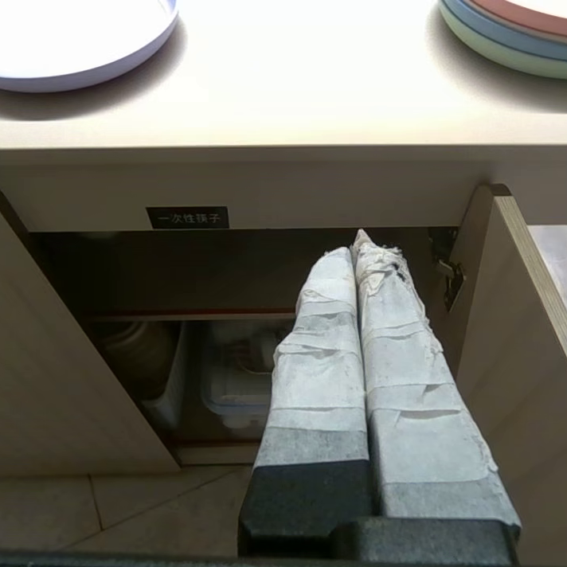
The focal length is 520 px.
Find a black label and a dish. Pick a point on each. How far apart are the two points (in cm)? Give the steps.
Black label: pixel (187, 218), depth ~ 43.7 cm
Dish: pixel (50, 40), depth ~ 41.4 cm
Offset in the image plane ~ 17.6 cm
Depth offset = 43.7 - 41.4 = 2.3 cm
Distance = sqrt(offset in the image plane**2 + depth offset**2) = sqrt(17.6**2 + 2.3**2) = 17.7 cm
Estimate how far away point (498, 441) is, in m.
0.431
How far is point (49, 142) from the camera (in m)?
0.355
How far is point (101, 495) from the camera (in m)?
1.096
